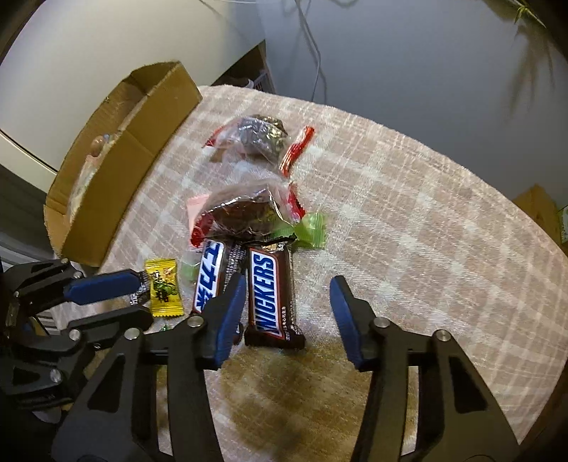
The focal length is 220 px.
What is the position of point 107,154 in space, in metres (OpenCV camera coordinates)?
(-0.168, -0.067, 0.149)

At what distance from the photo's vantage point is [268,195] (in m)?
0.14

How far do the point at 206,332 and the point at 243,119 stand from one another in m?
0.16

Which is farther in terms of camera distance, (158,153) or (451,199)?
(158,153)

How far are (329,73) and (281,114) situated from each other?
49.1cm

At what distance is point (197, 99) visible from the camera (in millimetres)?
224

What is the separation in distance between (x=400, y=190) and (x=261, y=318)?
137 millimetres

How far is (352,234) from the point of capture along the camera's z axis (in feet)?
0.49

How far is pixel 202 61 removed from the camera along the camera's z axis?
0.38 m

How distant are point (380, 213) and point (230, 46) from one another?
1.869ft

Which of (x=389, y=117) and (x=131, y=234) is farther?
(x=389, y=117)

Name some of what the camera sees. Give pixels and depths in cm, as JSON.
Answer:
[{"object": "light green wrapper", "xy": [312, 229], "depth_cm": 15.3}, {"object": "yellow candy", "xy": [163, 288], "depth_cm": 15.3}]

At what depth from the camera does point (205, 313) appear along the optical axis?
81 millimetres

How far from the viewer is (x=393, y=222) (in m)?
0.15

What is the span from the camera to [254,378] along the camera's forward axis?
0.13m

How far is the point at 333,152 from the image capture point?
17.2 cm

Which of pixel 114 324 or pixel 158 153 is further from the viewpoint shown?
pixel 158 153

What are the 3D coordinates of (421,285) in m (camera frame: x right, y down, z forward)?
(0.096, 0.043, 0.129)
